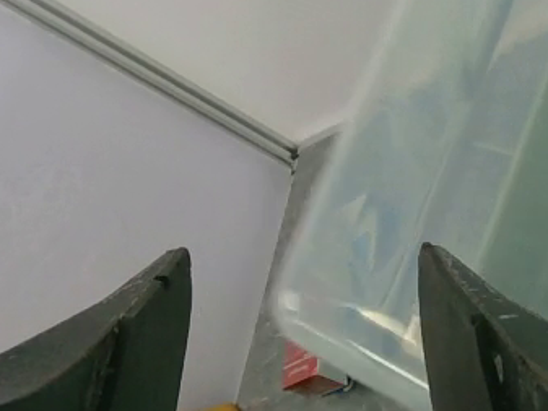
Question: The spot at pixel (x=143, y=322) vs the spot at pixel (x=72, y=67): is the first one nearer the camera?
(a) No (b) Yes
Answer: (b)

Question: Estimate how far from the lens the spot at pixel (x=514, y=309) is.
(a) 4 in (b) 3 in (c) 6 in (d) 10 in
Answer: (a)

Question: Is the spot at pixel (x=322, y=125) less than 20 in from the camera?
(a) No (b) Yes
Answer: (a)

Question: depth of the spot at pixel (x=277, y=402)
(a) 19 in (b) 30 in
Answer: (b)

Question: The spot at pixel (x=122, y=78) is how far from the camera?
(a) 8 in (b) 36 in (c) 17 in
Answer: (b)

